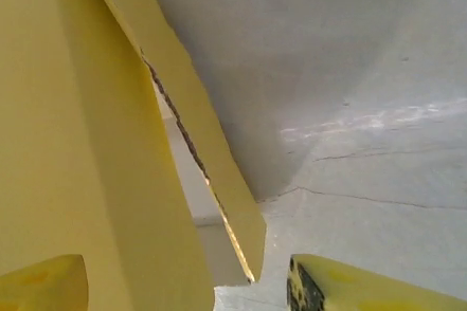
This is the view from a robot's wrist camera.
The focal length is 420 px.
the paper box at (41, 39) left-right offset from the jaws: 40 millimetres to the left
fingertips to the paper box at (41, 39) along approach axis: 45 millimetres
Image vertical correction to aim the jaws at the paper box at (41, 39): up
